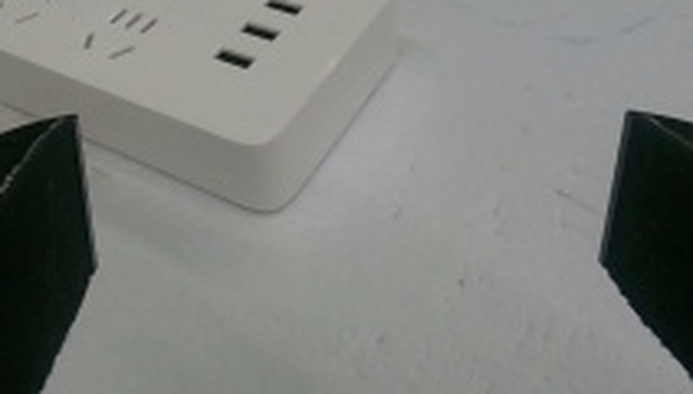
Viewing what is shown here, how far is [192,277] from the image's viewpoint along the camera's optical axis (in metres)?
0.195

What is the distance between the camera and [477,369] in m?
0.175

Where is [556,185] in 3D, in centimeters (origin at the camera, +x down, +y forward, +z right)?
(-0.3, 21.2, 6.0)

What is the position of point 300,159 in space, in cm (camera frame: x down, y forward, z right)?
(-1.1, 20.5, -1.4)

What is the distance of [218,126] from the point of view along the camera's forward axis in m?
0.192

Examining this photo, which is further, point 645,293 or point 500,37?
point 500,37

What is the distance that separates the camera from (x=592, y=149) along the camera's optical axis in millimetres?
220

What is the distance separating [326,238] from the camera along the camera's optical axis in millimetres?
202

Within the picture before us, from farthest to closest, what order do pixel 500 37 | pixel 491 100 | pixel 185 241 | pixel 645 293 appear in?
pixel 500 37
pixel 491 100
pixel 185 241
pixel 645 293

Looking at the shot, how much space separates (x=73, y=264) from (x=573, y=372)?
12.1 centimetres

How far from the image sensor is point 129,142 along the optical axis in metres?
0.217

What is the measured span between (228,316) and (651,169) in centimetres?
11.6

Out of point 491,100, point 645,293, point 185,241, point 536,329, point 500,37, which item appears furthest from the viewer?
point 500,37

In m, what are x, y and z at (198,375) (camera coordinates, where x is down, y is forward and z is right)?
(0.045, 0.176, -0.037)

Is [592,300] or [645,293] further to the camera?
[592,300]

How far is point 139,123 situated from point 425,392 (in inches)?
4.33

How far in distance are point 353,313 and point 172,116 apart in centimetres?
7.3

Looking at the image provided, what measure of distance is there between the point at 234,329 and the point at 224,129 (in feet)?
0.175

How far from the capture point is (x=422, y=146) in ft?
0.733

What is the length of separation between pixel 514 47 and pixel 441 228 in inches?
3.29

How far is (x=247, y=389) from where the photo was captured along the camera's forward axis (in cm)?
17.3

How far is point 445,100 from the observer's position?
237mm

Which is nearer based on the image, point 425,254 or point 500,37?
point 425,254
